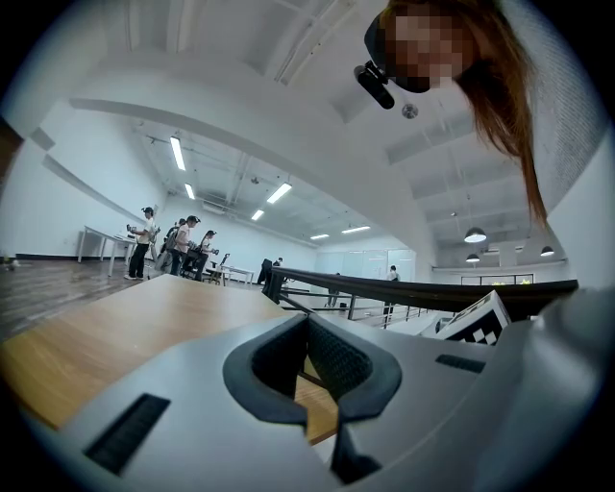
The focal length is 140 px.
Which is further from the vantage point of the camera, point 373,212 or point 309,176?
point 373,212

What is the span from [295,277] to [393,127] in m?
3.56

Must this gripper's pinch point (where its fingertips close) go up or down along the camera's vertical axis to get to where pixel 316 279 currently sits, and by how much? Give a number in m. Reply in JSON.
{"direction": "down", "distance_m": 0.152}

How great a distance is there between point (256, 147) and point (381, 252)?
18.797 feet

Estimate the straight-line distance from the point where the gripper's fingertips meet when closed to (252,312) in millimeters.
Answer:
757

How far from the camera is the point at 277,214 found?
669.6 centimetres

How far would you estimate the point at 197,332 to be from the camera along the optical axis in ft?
1.21

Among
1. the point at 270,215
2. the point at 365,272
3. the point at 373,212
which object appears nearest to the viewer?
the point at 373,212

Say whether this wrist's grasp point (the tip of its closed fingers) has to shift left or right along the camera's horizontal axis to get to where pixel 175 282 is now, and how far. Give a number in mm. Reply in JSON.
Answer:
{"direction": "left", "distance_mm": 980}

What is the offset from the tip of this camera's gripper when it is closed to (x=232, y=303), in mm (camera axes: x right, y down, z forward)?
(-471, 303, 686)

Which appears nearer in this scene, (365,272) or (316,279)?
(316,279)

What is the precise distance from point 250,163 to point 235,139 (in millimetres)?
2824

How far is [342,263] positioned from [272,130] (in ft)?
18.09

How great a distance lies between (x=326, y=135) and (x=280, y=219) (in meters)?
4.93

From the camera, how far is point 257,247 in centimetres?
668.8

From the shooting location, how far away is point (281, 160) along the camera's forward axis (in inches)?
66.00

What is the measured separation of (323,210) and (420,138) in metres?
4.31

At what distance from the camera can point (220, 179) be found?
4.54 meters

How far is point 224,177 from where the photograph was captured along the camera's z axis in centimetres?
442.8

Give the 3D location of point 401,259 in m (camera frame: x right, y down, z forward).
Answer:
(3.731, 0.597, 5.215)

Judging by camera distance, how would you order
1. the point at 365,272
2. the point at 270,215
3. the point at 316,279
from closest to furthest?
the point at 316,279 → the point at 365,272 → the point at 270,215

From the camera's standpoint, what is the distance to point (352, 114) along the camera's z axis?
2.14 metres

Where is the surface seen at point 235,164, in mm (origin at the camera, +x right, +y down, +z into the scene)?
(-2154, -2411, 3774)

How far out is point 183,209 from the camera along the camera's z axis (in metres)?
5.09

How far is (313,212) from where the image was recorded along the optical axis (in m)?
6.29

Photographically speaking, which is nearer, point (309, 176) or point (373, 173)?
point (309, 176)

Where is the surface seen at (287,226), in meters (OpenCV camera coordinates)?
(-0.913, -0.858, 6.544)
